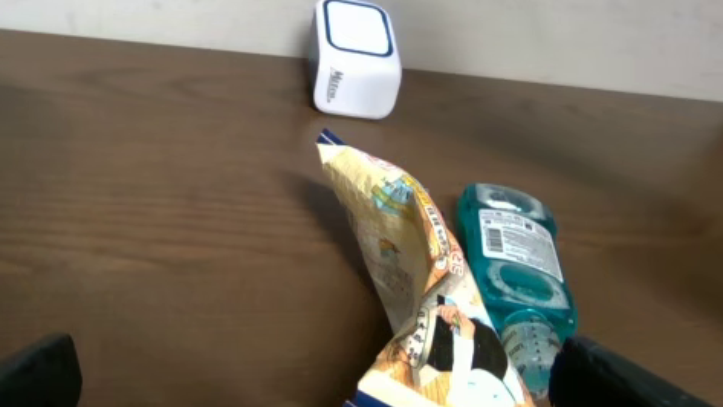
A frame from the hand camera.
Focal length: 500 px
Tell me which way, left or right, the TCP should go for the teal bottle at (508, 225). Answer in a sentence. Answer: In this image, the teal bottle at (508, 225) sits on the gripper's right.
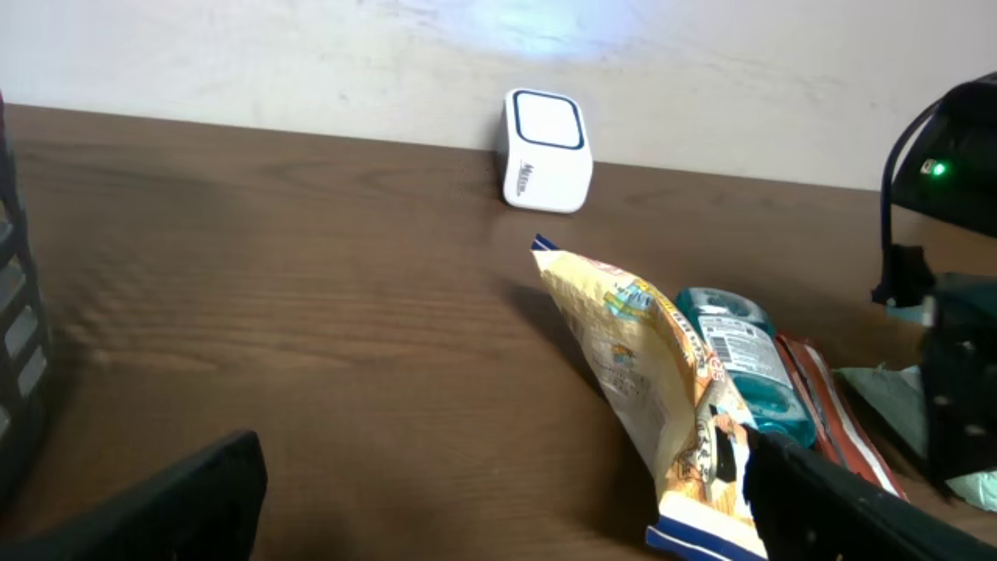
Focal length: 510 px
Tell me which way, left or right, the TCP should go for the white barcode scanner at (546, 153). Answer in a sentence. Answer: In this image, the white barcode scanner at (546, 153) sits on the gripper's right.
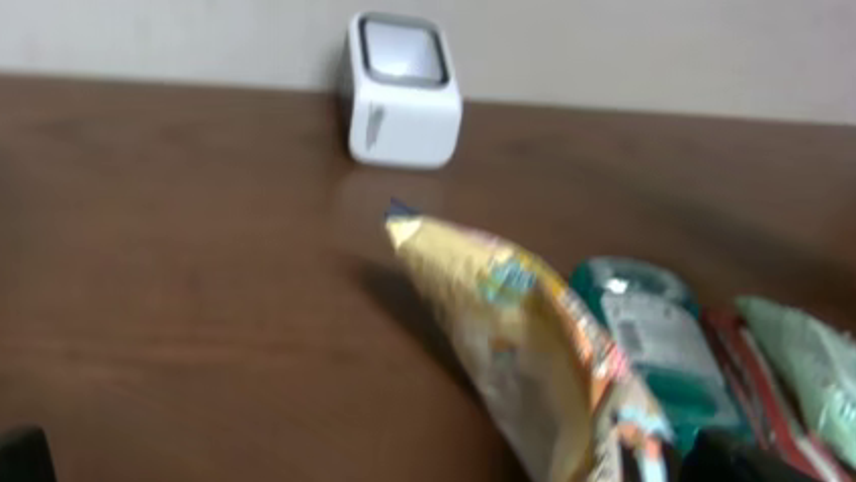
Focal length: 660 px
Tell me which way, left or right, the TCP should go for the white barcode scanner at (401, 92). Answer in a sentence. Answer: In this image, the white barcode scanner at (401, 92) sits on the gripper's right.
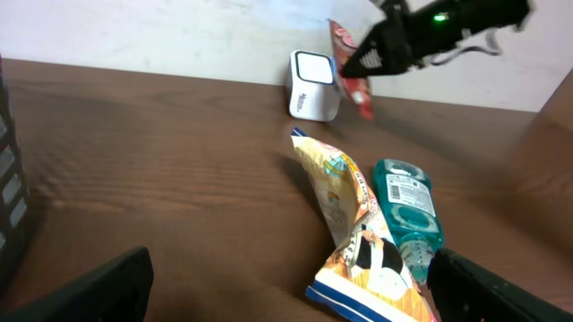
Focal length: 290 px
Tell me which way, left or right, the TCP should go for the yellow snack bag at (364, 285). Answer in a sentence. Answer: In this image, the yellow snack bag at (364, 285) sits on the gripper's right.
